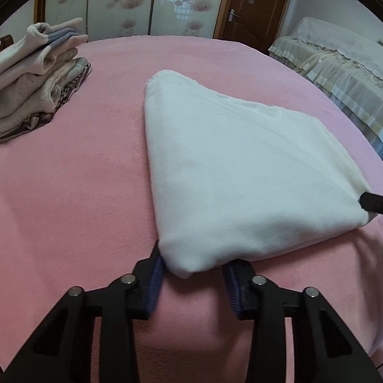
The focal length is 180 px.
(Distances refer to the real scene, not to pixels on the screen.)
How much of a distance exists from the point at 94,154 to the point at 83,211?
0.219ft

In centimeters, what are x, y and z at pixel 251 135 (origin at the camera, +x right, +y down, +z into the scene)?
(5.3, -5.0, 14.9)

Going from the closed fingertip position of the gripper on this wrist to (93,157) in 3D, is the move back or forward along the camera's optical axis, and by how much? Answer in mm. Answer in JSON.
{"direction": "forward", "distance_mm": 31}

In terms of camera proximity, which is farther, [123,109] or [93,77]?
[93,77]

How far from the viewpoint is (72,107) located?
0.222 meters

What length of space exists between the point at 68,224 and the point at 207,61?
529 mm

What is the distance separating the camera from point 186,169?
113 millimetres

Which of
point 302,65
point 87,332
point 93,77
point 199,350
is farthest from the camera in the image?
point 302,65

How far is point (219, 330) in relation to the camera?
0.087 m

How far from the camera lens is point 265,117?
210mm

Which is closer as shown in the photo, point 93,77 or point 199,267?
point 199,267

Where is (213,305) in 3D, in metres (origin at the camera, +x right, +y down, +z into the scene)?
(0.014, 0.072, 0.098)

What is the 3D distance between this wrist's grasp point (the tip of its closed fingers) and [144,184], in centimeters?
6.4

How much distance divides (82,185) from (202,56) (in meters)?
0.577

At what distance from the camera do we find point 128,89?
0.858 ft

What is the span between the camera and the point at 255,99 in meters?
0.289

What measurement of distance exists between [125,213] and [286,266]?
130 millimetres

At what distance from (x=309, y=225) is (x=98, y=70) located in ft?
1.702

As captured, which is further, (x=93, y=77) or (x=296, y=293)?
(x=93, y=77)

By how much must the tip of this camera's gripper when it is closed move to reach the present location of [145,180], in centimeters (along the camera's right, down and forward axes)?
(-3.8, -5.1, 2.1)

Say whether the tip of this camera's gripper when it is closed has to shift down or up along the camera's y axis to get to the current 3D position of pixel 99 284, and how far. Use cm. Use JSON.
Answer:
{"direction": "down", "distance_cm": 1.8}

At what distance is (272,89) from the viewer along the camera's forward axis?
35.8 cm

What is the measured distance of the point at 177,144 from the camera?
126 millimetres

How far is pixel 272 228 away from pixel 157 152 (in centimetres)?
9.6

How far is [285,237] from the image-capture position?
101 mm

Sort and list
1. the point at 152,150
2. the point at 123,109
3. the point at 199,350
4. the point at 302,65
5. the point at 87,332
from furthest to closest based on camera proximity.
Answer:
the point at 302,65 > the point at 123,109 > the point at 152,150 > the point at 199,350 > the point at 87,332

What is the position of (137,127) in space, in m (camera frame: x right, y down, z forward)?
(-0.061, -0.073, 0.192)
